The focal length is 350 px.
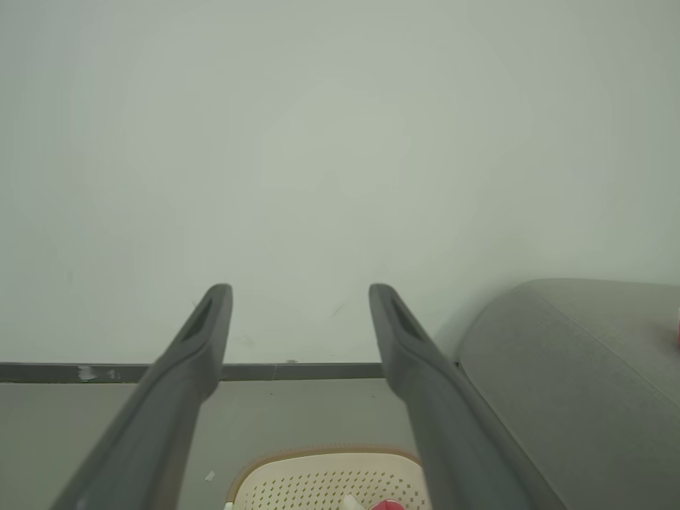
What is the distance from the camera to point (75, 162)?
0.402 m

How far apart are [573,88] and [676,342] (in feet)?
1.319

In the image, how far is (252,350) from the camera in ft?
2.182

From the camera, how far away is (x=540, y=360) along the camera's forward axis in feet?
1.938

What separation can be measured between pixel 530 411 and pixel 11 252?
2.709ft

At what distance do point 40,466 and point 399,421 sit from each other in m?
0.597

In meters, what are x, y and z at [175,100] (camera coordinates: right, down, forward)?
(-0.201, -0.190, 0.399)

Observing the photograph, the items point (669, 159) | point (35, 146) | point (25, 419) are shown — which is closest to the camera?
point (35, 146)

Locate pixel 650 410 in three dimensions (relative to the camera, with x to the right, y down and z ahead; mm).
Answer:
(392, 197, 462)

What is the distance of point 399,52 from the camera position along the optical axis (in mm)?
444

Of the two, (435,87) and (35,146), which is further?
(435,87)

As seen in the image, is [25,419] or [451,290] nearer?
[25,419]

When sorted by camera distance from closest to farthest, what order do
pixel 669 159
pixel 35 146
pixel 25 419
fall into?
pixel 35 146, pixel 25 419, pixel 669 159

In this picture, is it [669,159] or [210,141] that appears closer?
[210,141]

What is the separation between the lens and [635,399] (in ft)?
1.567

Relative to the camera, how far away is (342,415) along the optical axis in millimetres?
675

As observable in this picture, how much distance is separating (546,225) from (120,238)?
2.419 ft

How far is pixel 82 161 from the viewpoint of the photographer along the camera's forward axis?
40.4 centimetres

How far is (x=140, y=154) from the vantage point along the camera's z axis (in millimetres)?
420

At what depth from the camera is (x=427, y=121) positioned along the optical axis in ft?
1.670

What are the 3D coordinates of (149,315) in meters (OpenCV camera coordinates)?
(-0.318, 0.102, 0.555)

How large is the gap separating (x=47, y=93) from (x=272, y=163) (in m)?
0.277

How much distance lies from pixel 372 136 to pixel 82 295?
1.651 feet
